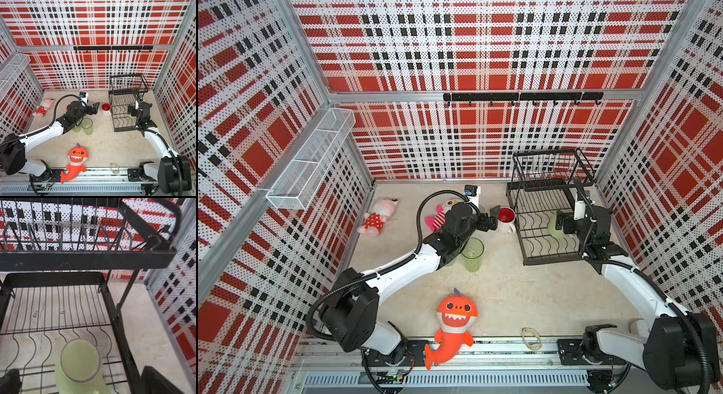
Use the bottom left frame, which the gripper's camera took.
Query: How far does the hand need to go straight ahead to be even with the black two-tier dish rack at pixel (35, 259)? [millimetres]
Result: 58
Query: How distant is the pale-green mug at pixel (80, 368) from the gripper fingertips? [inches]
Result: 3.2
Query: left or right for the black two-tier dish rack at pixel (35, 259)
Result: left
